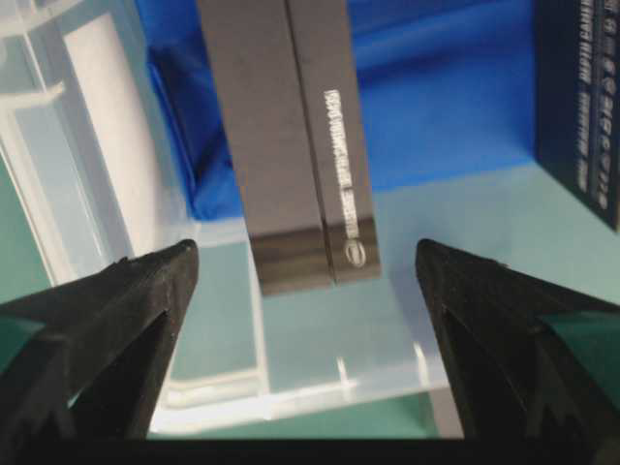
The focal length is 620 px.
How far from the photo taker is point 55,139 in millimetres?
183

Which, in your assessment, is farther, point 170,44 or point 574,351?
point 170,44

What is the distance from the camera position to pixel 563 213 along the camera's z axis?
340 millimetres

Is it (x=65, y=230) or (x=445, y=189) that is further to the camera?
(x=445, y=189)

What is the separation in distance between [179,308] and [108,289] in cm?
3.5

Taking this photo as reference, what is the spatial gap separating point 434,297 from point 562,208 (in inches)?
8.85

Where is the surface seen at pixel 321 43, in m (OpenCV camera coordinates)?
(0.008, -0.067, 0.224)

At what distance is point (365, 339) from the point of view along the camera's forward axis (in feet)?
0.83

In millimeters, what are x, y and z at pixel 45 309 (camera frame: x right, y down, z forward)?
(-44, 14, 107)

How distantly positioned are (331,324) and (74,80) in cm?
14.1

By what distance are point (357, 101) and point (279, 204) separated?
2.03 inches

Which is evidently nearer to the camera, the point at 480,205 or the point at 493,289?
the point at 493,289

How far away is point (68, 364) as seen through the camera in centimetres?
9.6

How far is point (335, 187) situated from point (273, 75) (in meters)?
0.05

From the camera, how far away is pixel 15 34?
0.569 feet

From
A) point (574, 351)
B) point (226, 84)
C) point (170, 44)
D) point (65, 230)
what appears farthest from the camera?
point (170, 44)

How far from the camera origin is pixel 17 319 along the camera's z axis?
10.2 centimetres

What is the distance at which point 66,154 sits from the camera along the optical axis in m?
0.19

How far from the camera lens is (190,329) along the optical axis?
266 millimetres

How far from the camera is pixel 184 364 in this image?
244mm

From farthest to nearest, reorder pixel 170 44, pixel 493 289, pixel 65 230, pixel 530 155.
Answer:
pixel 530 155, pixel 170 44, pixel 65 230, pixel 493 289

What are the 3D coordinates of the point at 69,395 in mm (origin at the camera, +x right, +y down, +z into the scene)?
(-37, 27, 99)

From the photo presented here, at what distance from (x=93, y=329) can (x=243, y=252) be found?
241 mm
